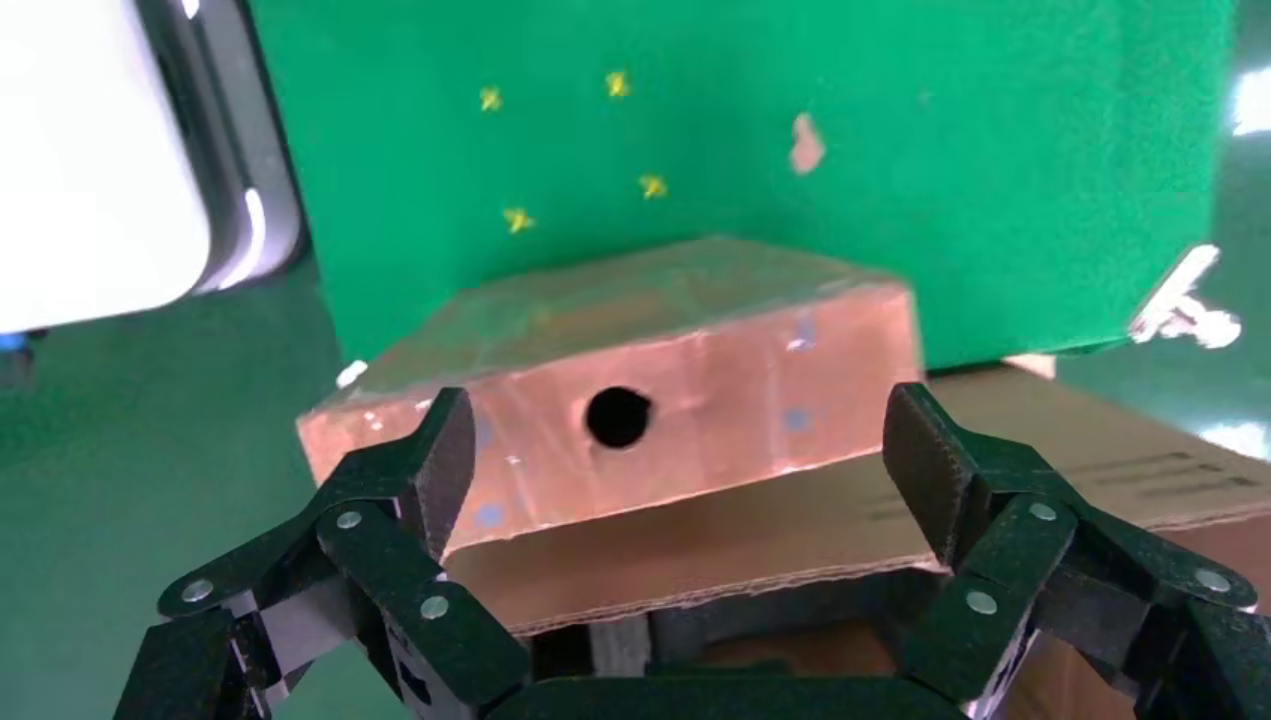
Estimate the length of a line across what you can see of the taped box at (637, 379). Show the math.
Physical size ≈ 17.3 cm
Endpoints: (307, 454), (912, 317)
Apparent size = √((912 - 307)² + (454 - 317)²) = 620 px
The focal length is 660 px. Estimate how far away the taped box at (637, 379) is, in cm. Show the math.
Depth = focal length × physical size / apparent size = 660 × 17.3 / 620 = 18.4 cm
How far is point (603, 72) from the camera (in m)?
0.37
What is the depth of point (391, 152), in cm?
38.2
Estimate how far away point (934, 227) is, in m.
0.40
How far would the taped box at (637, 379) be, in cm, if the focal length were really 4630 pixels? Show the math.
Depth = focal length × physical size / apparent size = 4630 × 17.3 / 620 = 129.2 cm
